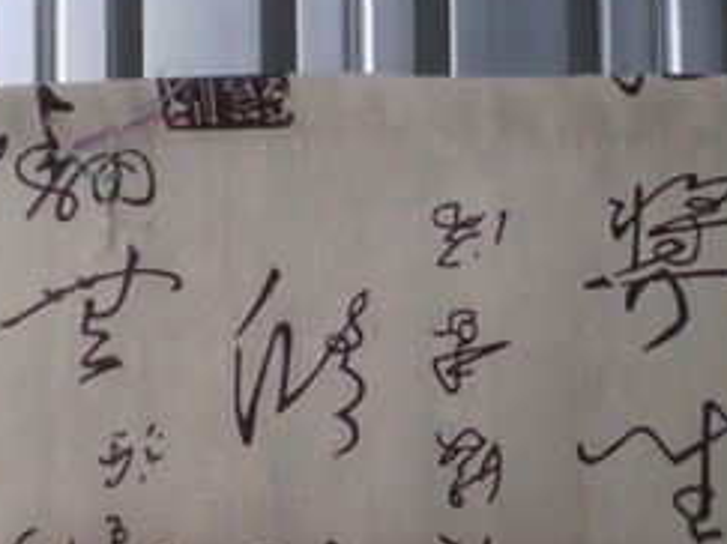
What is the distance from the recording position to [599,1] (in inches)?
13.93

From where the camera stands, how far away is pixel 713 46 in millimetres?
352

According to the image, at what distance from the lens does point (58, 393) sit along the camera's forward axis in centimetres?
33.4

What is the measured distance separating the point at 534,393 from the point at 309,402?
5.6 cm

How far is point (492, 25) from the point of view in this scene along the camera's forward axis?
1.157ft

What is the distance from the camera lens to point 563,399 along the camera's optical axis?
336 millimetres

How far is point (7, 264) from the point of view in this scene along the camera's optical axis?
33.7 cm

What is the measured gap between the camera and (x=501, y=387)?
336 mm

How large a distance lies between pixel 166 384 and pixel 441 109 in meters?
0.097

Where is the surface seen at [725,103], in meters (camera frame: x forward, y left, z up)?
(0.337, -0.089, 0.041)

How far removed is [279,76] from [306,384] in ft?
0.249

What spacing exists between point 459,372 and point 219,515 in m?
0.069

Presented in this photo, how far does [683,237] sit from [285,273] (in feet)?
0.328

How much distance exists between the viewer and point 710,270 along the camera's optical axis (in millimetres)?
340

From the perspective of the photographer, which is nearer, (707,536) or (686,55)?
(707,536)

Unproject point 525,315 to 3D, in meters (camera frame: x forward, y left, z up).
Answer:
(0.339, -0.041, -0.011)

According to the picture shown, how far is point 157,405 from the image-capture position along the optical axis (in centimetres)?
33.4

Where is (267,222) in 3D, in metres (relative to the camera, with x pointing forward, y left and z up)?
(0.340, 0.024, 0.012)

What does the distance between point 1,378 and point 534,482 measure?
135 mm
